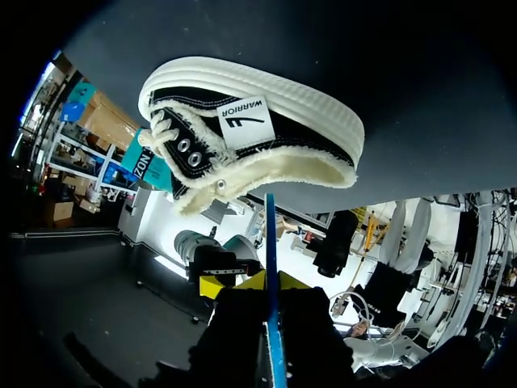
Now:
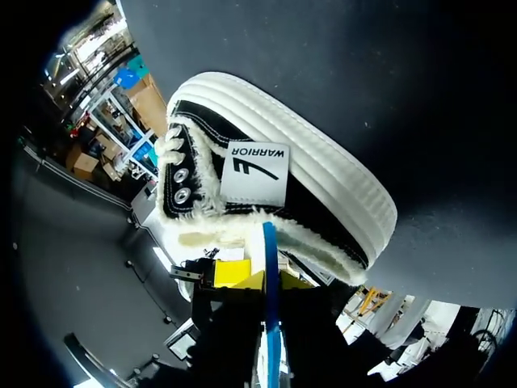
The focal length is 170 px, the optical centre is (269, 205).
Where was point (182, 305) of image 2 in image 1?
[203, 300]
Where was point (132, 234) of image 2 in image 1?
[132, 254]
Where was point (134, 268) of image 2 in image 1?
[146, 286]
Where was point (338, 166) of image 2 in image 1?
[305, 97]
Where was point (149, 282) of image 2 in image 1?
[164, 292]
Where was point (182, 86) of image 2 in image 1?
[149, 80]
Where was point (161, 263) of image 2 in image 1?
[169, 269]
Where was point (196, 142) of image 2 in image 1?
[185, 115]
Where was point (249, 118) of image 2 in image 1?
[225, 82]
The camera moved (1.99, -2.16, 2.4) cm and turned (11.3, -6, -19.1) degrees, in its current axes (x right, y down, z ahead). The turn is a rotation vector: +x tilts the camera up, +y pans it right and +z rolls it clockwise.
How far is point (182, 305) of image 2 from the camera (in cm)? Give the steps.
Same point in image 1: (203, 300)
Lens distortion: too large to triangulate
Depth by eye ≈ 280.3 cm
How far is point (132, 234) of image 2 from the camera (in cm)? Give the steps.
Same point in image 1: (132, 254)
Lens distortion: too large to triangulate
Depth by eye ≈ 306.0 cm
